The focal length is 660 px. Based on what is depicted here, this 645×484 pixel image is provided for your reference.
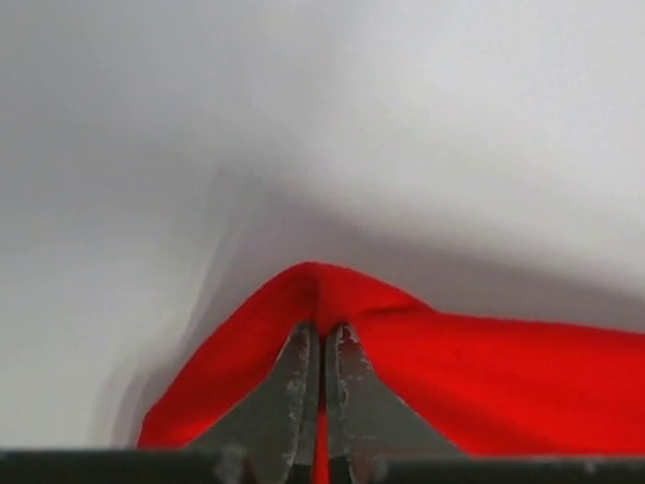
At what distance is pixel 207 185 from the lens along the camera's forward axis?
0.542 feet

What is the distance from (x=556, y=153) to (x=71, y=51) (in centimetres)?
13.9

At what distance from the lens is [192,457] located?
0.035 m

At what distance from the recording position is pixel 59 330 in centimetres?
16.2

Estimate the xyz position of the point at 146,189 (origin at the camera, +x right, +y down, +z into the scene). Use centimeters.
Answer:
(-4.2, -1.3, 16.0)

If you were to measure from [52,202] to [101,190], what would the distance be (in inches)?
0.44

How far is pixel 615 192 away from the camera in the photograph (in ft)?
0.702

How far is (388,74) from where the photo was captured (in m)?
0.174

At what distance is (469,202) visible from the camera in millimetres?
194

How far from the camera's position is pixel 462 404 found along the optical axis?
187 mm

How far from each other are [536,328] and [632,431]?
5.7 cm

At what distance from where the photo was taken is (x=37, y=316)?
0.159m

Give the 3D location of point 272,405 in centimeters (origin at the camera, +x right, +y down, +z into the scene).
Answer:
(-0.7, 2.4, 9.5)

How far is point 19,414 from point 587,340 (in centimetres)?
15.9

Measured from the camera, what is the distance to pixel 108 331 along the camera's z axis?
166mm

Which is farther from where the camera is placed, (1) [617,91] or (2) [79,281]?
(1) [617,91]

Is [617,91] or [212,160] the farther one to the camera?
[617,91]

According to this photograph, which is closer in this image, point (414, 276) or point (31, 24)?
point (31, 24)

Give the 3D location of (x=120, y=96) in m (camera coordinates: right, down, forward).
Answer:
(-0.046, -0.033, 0.151)

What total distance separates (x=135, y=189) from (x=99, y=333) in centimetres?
3.8

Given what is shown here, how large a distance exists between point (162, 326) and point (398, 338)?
2.45 inches
